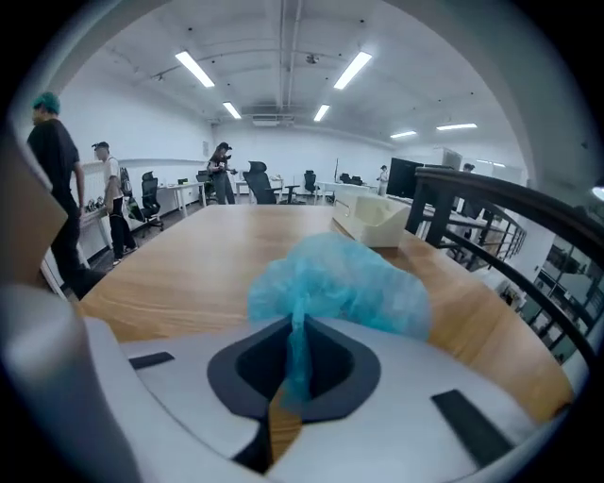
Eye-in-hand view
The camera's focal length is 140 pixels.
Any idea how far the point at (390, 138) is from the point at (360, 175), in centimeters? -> Just about 189.7 cm.
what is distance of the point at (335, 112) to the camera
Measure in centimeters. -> It's about 360.9 cm away.
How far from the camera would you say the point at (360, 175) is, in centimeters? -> Looks like 491.7 cm.
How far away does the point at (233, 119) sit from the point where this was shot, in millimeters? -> The point at (233, 119) sits about 3951 mm away.
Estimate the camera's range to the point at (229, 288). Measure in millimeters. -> The depth is 174 mm.
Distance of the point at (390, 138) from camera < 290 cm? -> No.
